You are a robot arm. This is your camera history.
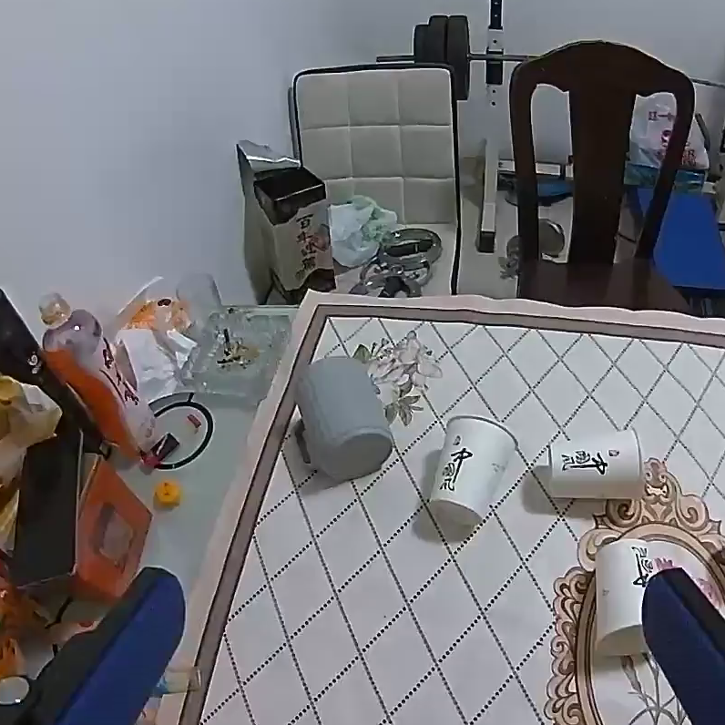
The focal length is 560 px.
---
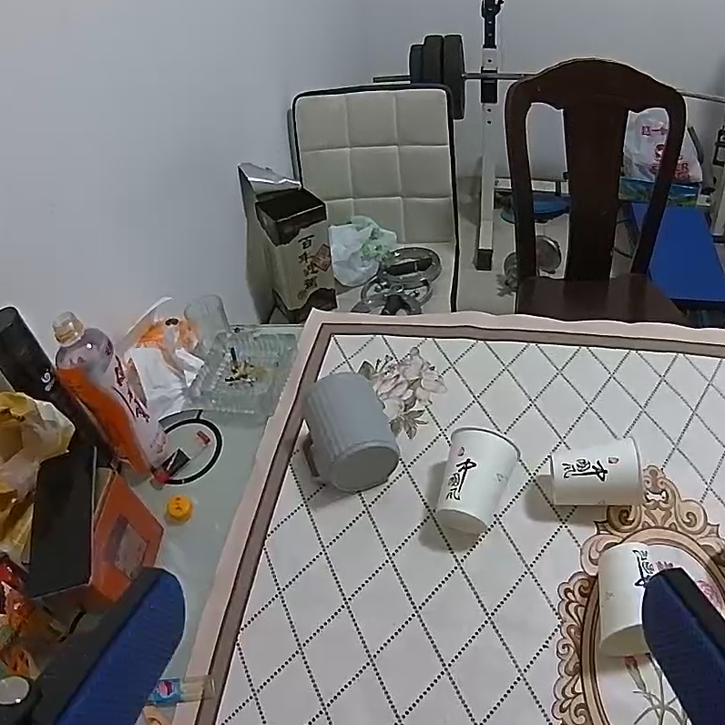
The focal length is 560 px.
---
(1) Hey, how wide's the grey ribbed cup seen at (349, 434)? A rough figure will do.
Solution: 0.08 meters.
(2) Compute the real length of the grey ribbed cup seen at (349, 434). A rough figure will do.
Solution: 0.13 meters.
